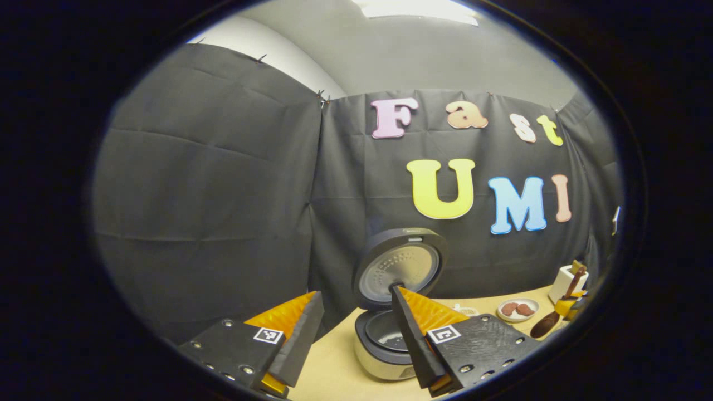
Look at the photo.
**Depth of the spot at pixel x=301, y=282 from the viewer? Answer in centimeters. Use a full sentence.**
The spot at pixel x=301, y=282 appears at a camera distance of 82.7 cm.

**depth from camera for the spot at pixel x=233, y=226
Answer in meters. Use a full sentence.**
In camera coordinates, the spot at pixel x=233, y=226 has a depth of 0.569 m.

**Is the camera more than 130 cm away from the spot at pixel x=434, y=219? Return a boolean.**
false

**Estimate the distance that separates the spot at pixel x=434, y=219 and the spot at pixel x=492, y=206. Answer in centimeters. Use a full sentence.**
The real-world distance between the spot at pixel x=434, y=219 and the spot at pixel x=492, y=206 is approximately 32.3 cm.

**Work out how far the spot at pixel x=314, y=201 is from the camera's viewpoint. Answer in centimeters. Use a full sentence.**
Relative to the camera, the spot at pixel x=314, y=201 sits at a depth of 96.8 cm.

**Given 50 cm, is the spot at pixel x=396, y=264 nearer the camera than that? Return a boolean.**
true

